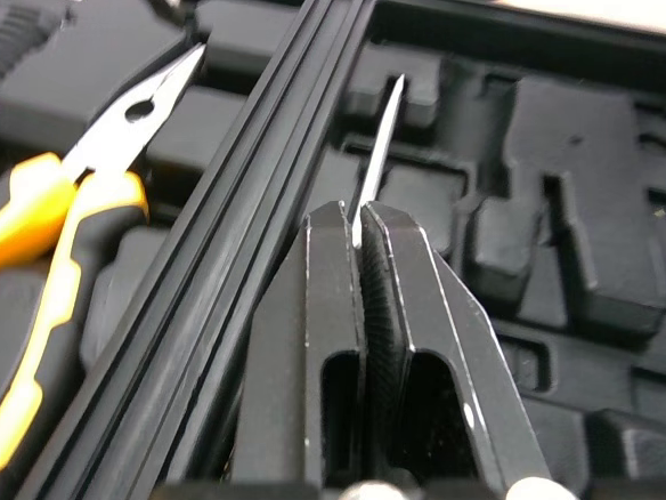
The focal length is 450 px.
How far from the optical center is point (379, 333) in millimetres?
66

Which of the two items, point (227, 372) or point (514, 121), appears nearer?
point (227, 372)

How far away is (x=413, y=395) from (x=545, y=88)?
12.7cm

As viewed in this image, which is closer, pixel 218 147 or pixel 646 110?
pixel 218 147

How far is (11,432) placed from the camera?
0.260ft

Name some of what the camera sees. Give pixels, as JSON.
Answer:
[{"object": "shaft", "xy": [378, 139]}]

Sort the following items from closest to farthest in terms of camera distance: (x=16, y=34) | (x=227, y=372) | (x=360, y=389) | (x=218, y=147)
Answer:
(x=360, y=389)
(x=227, y=372)
(x=218, y=147)
(x=16, y=34)

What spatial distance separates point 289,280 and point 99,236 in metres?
0.058

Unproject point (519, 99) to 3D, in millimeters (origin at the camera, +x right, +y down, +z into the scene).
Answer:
(60, -48, 142)

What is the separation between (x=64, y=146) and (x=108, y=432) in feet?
0.282

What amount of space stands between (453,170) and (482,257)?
0.134 ft

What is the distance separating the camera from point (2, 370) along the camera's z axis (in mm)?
88

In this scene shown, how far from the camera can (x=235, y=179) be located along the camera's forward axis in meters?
0.110

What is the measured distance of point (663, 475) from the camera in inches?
3.20

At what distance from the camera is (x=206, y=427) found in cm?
8.0

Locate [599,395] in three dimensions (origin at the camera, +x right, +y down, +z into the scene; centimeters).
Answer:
(6.0, 3.3, 10.1)

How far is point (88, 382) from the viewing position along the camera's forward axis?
3.17 inches

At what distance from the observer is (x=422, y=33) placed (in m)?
0.175
